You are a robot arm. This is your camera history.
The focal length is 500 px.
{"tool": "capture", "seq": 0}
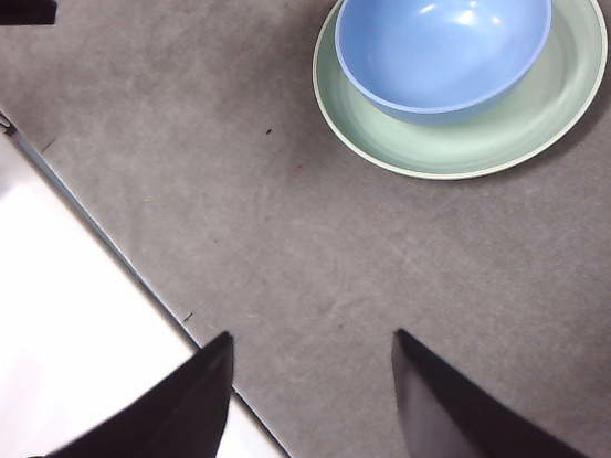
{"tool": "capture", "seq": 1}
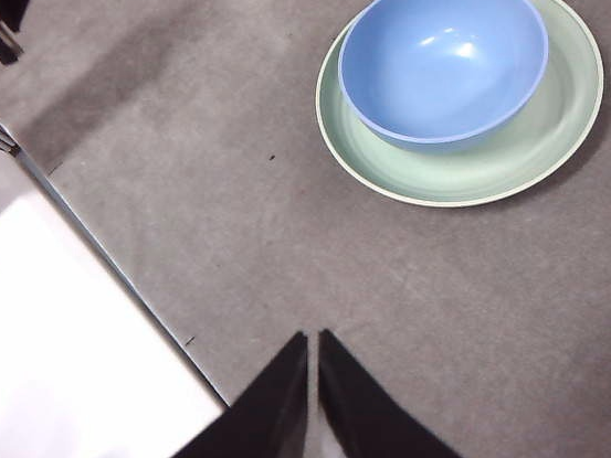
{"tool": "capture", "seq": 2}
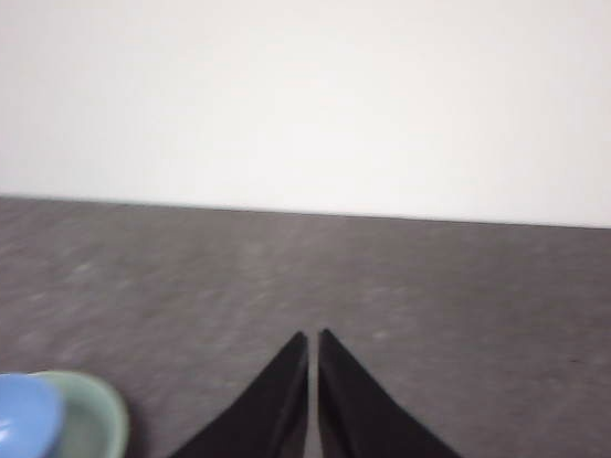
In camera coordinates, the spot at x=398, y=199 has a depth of 74.9 centimeters.
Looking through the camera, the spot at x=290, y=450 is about 9.4 centimeters away.
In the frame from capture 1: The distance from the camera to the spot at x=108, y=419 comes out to 36.2 centimeters.
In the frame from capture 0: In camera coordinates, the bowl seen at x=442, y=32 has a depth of 37.9 centimeters.
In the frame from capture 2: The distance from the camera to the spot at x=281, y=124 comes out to 72.9 centimeters.
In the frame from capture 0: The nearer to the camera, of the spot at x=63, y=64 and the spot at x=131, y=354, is the spot at x=131, y=354.
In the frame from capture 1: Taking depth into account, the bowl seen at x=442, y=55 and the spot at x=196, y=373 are 30.5 centimeters apart.
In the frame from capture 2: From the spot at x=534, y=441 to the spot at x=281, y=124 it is 51.0 centimeters.
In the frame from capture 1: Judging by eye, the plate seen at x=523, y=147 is 34.5 centimeters from the camera.
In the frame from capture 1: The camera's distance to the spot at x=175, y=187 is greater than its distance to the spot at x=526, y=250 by 9.4 centimeters.
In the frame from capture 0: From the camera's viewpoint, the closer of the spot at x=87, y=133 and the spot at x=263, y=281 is the spot at x=263, y=281.
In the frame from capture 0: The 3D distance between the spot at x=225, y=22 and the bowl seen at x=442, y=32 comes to 19.2 centimeters.
